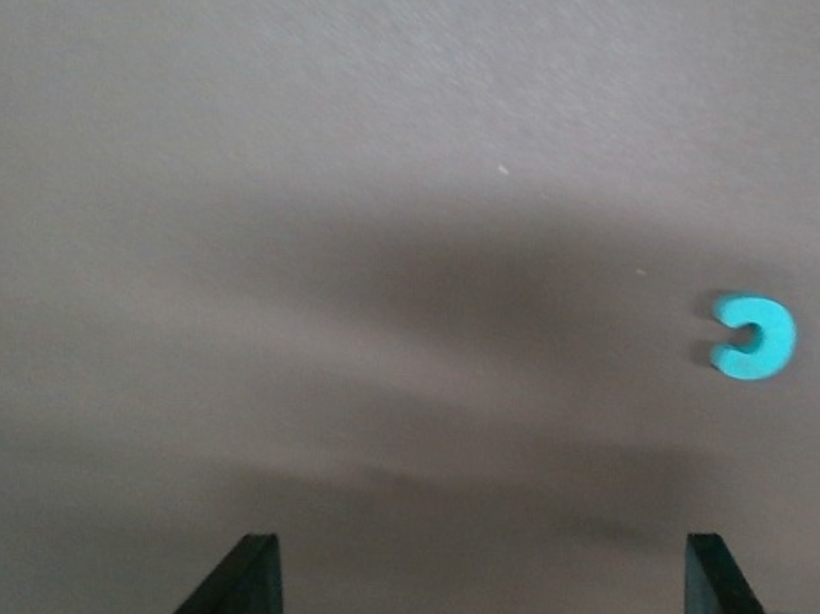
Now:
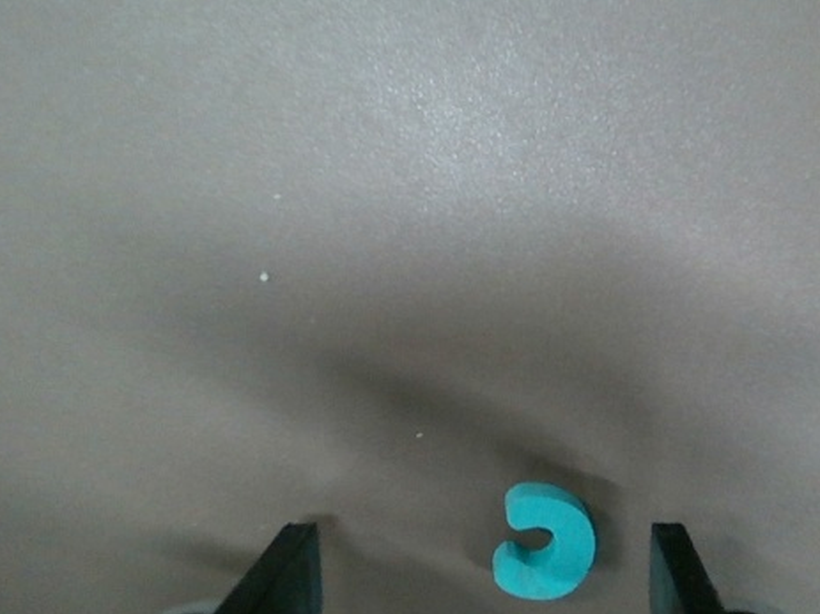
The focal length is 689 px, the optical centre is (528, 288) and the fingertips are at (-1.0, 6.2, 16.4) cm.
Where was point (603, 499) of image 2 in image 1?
[797, 301]
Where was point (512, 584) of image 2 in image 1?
[729, 369]
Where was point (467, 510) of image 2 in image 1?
[685, 323]
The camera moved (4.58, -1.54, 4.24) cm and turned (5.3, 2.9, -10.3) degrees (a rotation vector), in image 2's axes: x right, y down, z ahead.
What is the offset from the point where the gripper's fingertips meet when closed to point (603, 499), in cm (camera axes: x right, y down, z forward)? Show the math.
Same point in image 1: (797, 301)
Lens distortion: small
Corrected for the turn = (797, 301) rotated by (-5.3, -2.9, 10.3) degrees = (748, 408)
Shift in x = 748 − 603 = 145 px
Pixels from centre = 748 − 528 = 220 px
Depth = (focal length × move right − pixels from centre × move ahead) / shift = (689 × 4.58 − 220 × 4.24) / 145 = (3155.62 − 932.8) / 145 = 2222.82 / 145 = 15.3 cm
Right of the camera = (x − centre x) × depth / focal length = (603 − 528) × 15.3 / 689 = 1.7 cm
Down from the camera = (y − centre y) × depth / focal length = (499 − 288) × 15.3 / 689 = 4.7 cm
Offset = (right, down, depth) − fingertips = (1.7, 4.7, 15.3) − (-1.0, 6.2, 16.4) = (2.7, -1.5, -1.1) cm
Is that point where the fingertips would close? maybe
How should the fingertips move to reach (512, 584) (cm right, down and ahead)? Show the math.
Same point in image 1: (729, 369)
Lens distortion: small
Corrected for the turn = (729, 369) rotated by (-5.3, -2.9, 10.3) degrees = (672, 465)
Shift in x = 672 − 512 = 160 px
Pixels from centre = 672 − 528 = 144 px
Depth = (focal length × move right − pixels from centre × move ahead) / shift = (689 × 4.58 − 144 × 4.24) / 160 = (3155.62 − 610.56) / 160 = 2545.06 / 160 = 15.9 cm
Right of the camera = (x − centre x) × depth / focal length = (512 − 528) × 15.9 / 689 = -0.4 cm
Down from the camera = (y − centre y) × depth / focal length = (584 − 288) × 15.9 / 689 = 6.8 cm
Offset = (right, down, depth) − fingertips = (-0.4, 6.8, 15.9) − (-1.0, 6.2, 16.4) = (0.6, 0.6, -0.5) cm
Is that point where the fingertips would close? yes
